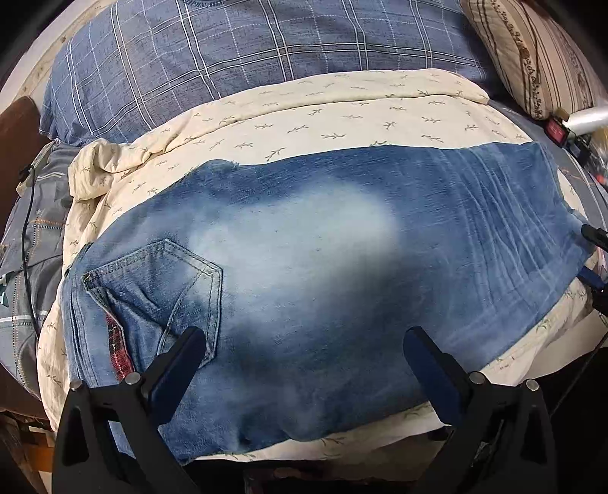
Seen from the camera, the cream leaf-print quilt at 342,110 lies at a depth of 26.1 centimeters.
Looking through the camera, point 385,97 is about 26.8 centimeters away.
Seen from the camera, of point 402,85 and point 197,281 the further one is point 402,85.
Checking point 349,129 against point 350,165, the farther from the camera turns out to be point 349,129.
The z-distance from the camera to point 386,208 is 15.9 centimeters.
